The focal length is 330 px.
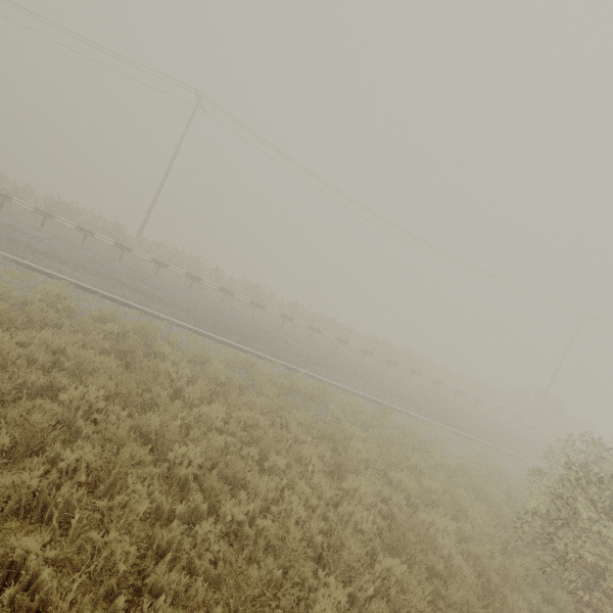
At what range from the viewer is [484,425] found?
19.1 m

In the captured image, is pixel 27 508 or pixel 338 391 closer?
pixel 27 508

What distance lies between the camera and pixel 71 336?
7013 mm

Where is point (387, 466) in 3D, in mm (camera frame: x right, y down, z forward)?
(2099, 4155, 8456)

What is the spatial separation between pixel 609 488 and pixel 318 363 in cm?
1027

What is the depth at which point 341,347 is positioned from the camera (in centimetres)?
2405

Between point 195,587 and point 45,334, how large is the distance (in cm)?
560

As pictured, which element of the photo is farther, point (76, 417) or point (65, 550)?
point (76, 417)

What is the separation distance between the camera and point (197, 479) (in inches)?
204

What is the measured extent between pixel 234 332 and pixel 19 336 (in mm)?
7850

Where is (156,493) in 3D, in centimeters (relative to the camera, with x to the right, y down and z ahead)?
(-205, 258, 441)

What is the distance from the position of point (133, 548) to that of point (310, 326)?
1768cm

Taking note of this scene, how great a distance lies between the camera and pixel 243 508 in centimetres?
469

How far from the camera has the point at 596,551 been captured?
6.14m

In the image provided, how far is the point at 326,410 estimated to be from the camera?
35.0 ft

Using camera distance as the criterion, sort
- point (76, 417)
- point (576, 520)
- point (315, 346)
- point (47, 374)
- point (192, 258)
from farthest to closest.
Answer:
point (192, 258) → point (315, 346) → point (576, 520) → point (47, 374) → point (76, 417)

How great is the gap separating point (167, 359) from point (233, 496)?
436 centimetres

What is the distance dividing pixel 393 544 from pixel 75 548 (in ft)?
15.2

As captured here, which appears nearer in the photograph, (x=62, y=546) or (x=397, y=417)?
(x=62, y=546)

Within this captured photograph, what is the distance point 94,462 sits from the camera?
4.26 meters

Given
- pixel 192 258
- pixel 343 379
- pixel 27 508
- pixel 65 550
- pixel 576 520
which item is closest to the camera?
pixel 65 550

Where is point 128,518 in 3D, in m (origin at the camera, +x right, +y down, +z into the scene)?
(-2.13, 2.54, 3.83)

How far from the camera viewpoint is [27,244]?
12240 millimetres
